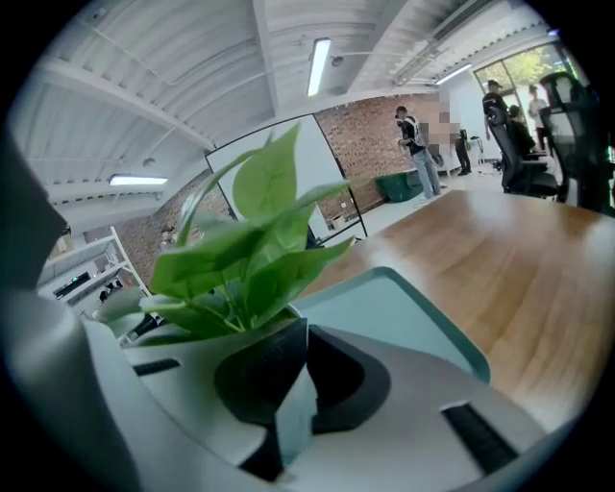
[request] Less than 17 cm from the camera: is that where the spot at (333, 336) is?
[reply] Yes.
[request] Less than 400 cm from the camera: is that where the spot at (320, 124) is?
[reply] Yes.
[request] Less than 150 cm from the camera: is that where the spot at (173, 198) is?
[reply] No.
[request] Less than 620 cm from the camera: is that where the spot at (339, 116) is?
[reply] Yes.
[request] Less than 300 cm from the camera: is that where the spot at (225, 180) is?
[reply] Yes.
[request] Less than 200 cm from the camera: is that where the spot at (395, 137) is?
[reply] No.
